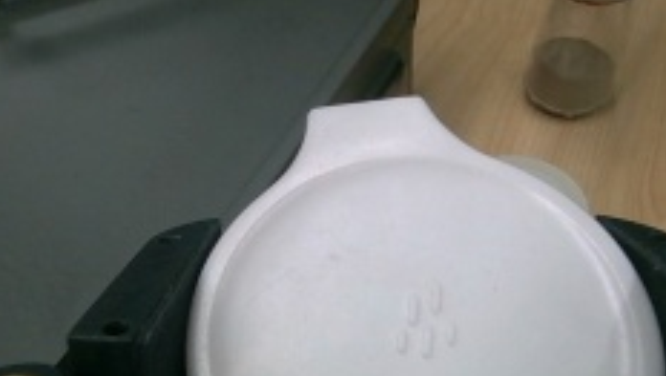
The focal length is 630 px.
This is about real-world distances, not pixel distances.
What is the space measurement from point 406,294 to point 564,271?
22mm

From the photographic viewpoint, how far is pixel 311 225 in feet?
0.295

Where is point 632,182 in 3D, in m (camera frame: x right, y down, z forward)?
(0.224, -0.004, 0.462)

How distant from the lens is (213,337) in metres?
0.080

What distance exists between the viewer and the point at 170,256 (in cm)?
8.9

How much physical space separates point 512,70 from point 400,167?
1.623 ft

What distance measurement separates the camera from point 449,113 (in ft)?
1.718

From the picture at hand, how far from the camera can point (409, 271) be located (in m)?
0.085

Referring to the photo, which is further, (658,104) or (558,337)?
(658,104)

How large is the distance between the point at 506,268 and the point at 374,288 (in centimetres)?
1.8

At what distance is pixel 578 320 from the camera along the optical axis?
80 mm

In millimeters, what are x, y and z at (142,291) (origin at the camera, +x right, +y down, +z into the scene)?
(-25, 13, 80)

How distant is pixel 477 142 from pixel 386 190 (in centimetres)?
42.2

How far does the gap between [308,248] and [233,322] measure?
15 mm

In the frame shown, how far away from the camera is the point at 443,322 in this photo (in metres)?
0.080

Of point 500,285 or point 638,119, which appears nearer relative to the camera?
point 500,285

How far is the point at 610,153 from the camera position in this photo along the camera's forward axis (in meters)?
0.483

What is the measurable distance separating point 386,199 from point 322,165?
1.4 cm

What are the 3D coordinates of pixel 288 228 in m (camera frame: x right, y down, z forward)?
(-0.006, 0.006, 0.090)

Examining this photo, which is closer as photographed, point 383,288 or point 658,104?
point 383,288

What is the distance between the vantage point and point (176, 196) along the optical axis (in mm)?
310
